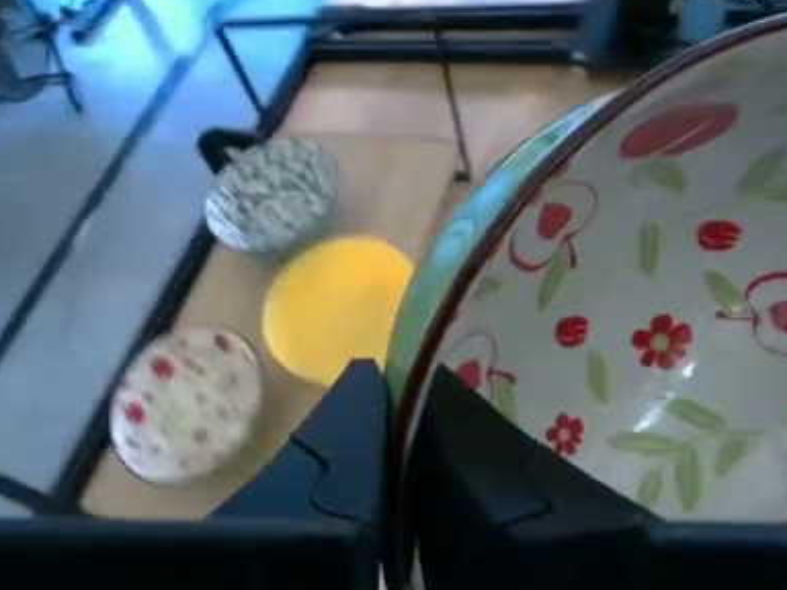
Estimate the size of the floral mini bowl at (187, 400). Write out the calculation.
True span: about 11.8 cm
Edges: (111, 405), (259, 405)
Span in the image = 259 - 111 = 148 px
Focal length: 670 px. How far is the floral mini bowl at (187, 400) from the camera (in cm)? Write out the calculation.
Distance = focal length * true span / span in the image = 670 * 11.8 / 148 = 53.4 cm
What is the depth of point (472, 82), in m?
0.725
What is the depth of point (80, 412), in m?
1.736
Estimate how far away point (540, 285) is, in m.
0.126
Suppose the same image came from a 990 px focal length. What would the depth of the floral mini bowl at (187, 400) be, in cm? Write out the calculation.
Distance = focal length * true span / span in the image = 990 * 11.8 / 148 = 78.9 cm
